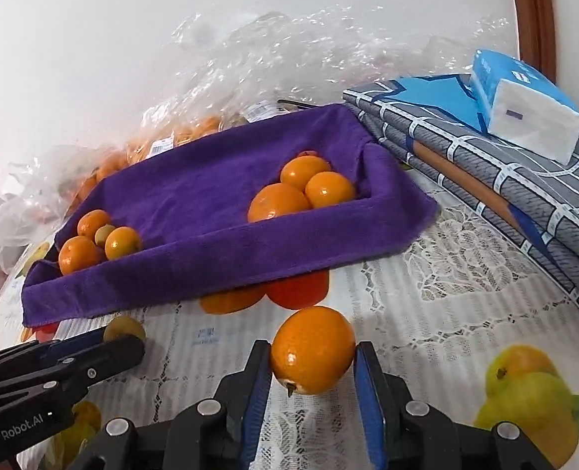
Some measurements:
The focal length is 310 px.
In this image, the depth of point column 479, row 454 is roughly 5.2 cm.
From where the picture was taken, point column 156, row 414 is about 13.2 cm away.
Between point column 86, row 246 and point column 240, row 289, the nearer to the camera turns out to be point column 240, row 289.
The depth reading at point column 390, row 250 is 17.1 cm.
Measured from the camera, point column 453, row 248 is 16.8 cm away.
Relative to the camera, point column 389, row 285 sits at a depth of 16.0 cm.
